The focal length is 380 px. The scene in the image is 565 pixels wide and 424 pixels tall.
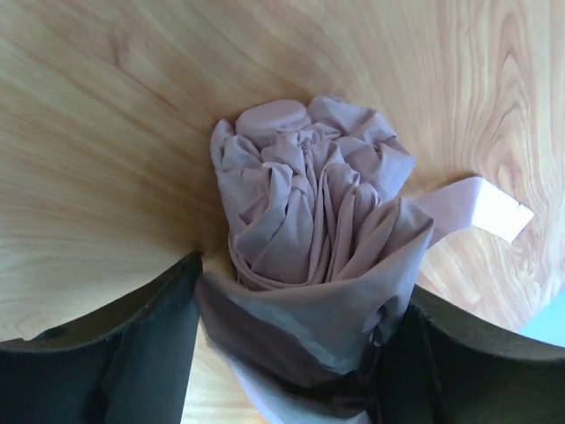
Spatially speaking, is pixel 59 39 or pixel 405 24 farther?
pixel 405 24

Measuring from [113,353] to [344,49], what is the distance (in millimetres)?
115

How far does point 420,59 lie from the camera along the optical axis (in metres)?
0.152

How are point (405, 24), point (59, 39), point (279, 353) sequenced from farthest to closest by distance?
point (405, 24) → point (279, 353) → point (59, 39)

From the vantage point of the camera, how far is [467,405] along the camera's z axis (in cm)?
6.1

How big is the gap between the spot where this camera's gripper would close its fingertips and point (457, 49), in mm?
115

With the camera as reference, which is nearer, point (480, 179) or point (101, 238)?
point (101, 238)

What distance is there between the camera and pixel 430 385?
0.250 ft

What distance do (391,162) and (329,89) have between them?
0.035 meters

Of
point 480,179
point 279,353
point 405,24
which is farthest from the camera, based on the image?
point 480,179

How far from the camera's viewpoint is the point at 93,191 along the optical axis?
0.113 m

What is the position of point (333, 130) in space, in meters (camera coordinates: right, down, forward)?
(0.017, -0.028, 0.130)

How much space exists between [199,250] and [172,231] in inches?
0.63

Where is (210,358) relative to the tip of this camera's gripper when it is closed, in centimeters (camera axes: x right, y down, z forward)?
(-3.7, 5.7, 4.8)

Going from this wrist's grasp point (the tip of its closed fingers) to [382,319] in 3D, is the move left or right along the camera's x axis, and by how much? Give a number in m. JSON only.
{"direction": "right", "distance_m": 0.027}

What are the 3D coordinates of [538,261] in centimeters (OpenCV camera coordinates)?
(30.0, 5.8, 44.1)

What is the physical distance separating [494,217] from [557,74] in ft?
0.356

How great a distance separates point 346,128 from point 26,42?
0.092 meters

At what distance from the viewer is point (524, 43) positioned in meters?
0.182

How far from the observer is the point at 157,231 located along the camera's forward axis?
0.134 m

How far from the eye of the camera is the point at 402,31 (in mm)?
139

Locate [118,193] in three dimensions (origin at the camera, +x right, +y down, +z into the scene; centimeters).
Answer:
(-5.1, -0.6, 11.8)

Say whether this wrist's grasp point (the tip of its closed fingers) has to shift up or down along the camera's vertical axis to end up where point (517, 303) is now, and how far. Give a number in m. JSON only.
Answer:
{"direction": "down", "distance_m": 0.107}

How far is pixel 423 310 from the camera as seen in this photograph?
9.0cm

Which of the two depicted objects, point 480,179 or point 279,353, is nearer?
point 279,353

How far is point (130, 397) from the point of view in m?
0.074

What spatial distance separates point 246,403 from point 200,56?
0.727 feet
